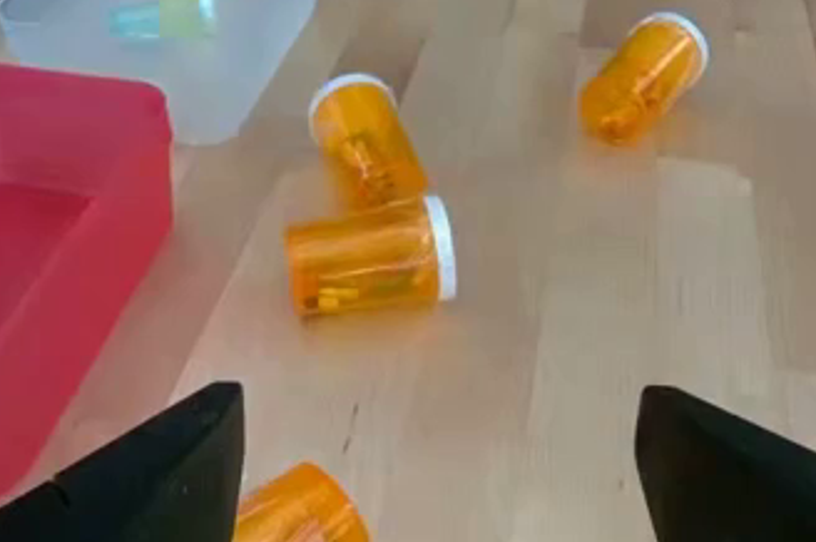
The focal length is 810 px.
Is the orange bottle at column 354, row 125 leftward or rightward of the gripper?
Left
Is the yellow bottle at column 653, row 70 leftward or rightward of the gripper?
Right
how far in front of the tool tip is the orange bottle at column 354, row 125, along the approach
12.0 inches
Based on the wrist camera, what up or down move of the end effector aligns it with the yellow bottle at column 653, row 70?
Up by 0.9 inches
